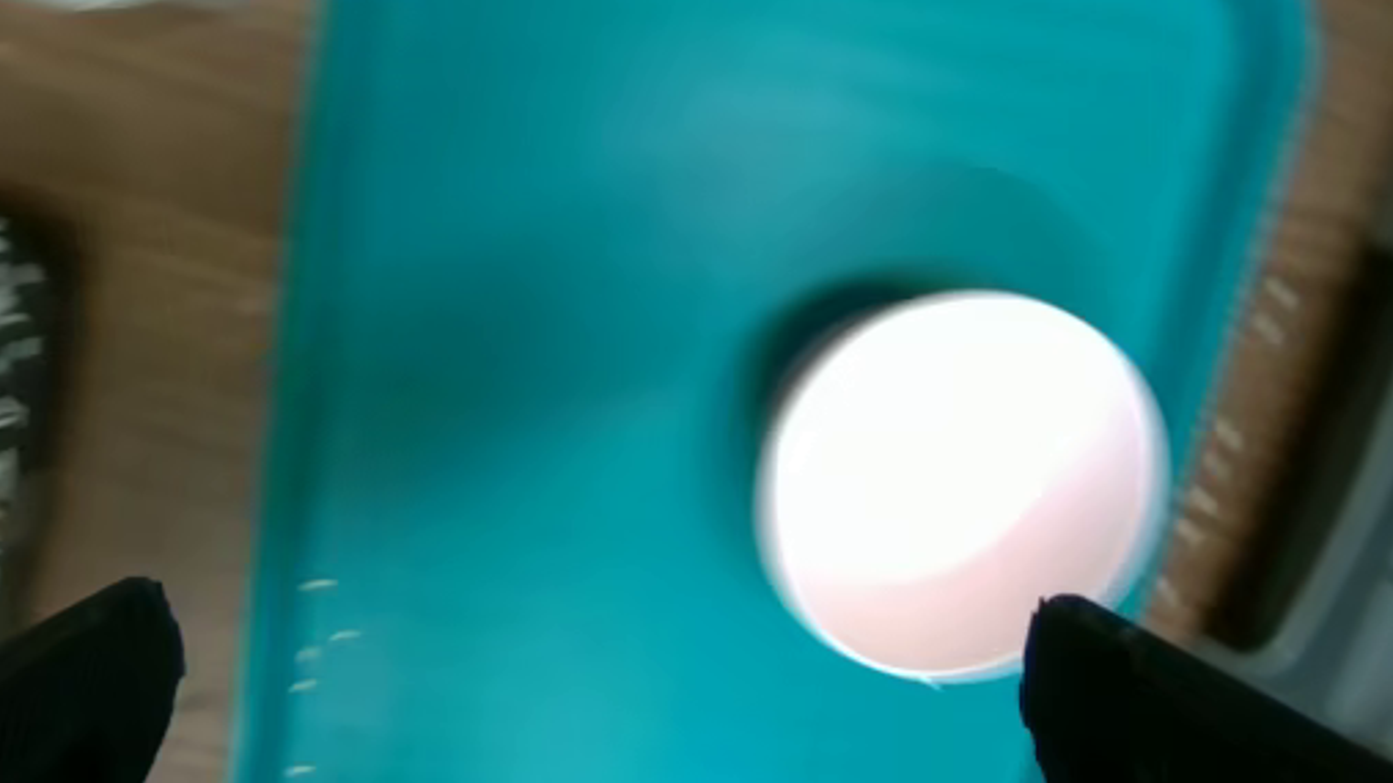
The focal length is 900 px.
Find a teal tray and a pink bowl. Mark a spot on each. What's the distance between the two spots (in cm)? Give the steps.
Teal tray: pixel (776, 72), depth: about 28.0 cm
Pink bowl: pixel (965, 460), depth: about 30.4 cm
Offset in the image plane: about 14.4 cm
Depth offset = 30.4 - 28.0 = 2.4 cm
Total distance = sqrt(offset in the image plane^2 + depth offset^2) = sqrt(14.4^2 + 2.4^2) = 14.6 cm
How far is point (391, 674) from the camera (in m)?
0.31
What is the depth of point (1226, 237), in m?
0.29
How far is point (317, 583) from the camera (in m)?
0.30
